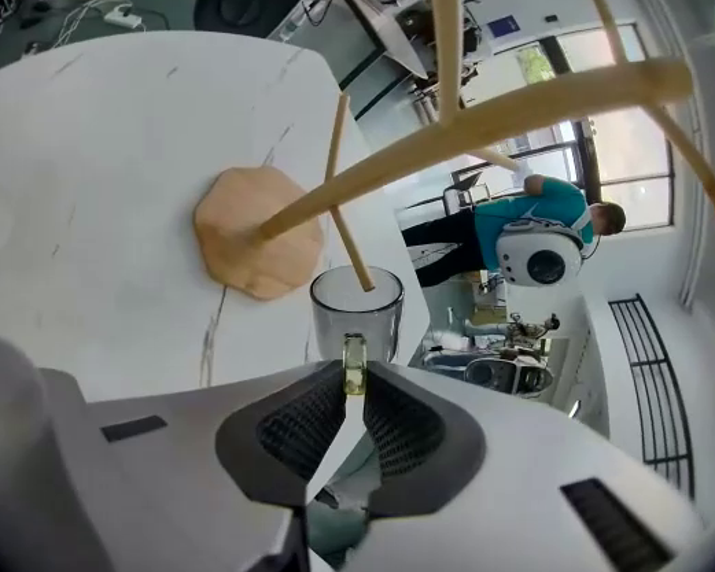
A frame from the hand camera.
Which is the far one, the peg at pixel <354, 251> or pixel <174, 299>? Pixel <174, 299>
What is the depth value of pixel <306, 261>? 27 centimetres
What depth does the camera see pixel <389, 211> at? 44 centimetres
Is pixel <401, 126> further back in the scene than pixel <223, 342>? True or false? True
